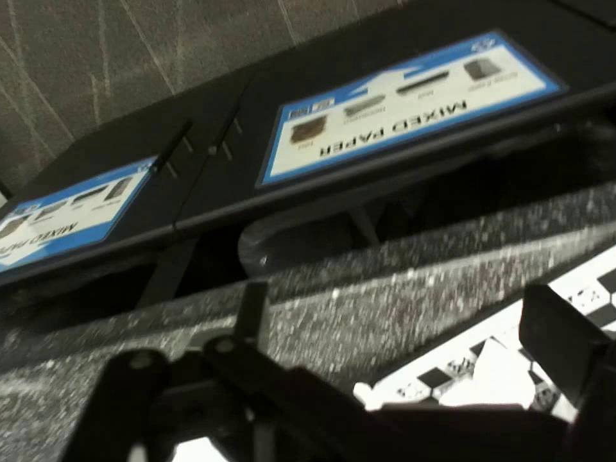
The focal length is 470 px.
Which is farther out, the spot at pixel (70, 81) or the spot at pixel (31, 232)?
Of the two, the spot at pixel (70, 81) and the spot at pixel (31, 232), the farther is the spot at pixel (70, 81).
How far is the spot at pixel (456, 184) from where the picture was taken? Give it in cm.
The distance between the lens and the spot at pixel (456, 184) is 47.6 cm.
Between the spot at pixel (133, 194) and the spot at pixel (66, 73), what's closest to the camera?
When the spot at pixel (133, 194) and the spot at pixel (66, 73) are compared by distance to the camera, the closer is the spot at pixel (133, 194).
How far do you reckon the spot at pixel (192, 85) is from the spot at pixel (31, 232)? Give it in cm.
The estimated distance from the spot at pixel (31, 232) to the spot at pixel (192, 85) is 57.3 cm.
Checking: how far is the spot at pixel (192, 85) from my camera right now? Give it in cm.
The spot at pixel (192, 85) lies at roughly 109.3 cm from the camera.
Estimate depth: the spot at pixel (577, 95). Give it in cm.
The camera is separated from the spot at pixel (577, 95) by 38.6 cm.
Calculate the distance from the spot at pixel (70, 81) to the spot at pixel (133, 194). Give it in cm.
The estimated distance from the spot at pixel (133, 194) to the spot at pixel (70, 81) is 69.1 cm.
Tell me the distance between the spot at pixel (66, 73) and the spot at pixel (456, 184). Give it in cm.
The estimated distance from the spot at pixel (456, 184) to the spot at pixel (66, 73) is 100.5 cm.
